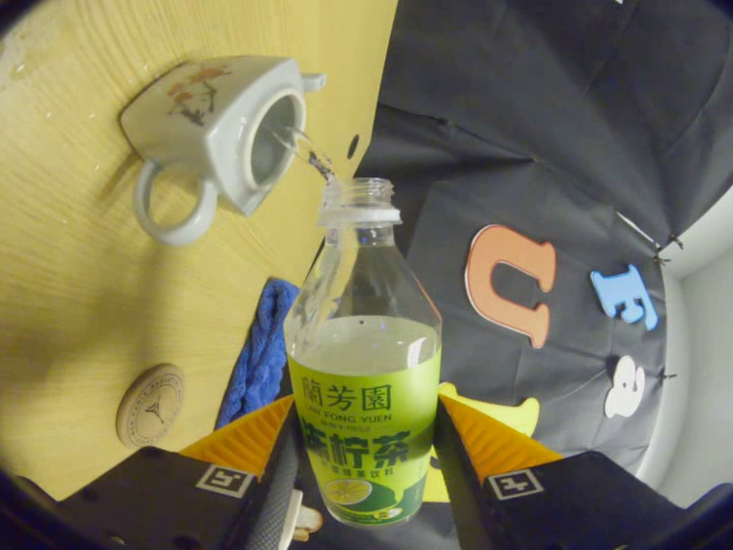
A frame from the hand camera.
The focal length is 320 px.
Query: Pixel 410,412 and pixel 576,278: which one is nearer to the camera? Answer in a sentence.
Result: Comparing pixel 410,412 with pixel 576,278, the nearer to the camera is pixel 410,412.
Query: Pixel 368,518 and pixel 237,408: which one is nearer to the camera? Answer in a sentence.
Result: Comparing pixel 368,518 with pixel 237,408, the nearer to the camera is pixel 368,518.
Query: Pixel 114,264 and pixel 241,367: which one is nearer to the camera? Answer in a sentence.
Result: Comparing pixel 114,264 with pixel 241,367, the nearer to the camera is pixel 114,264.
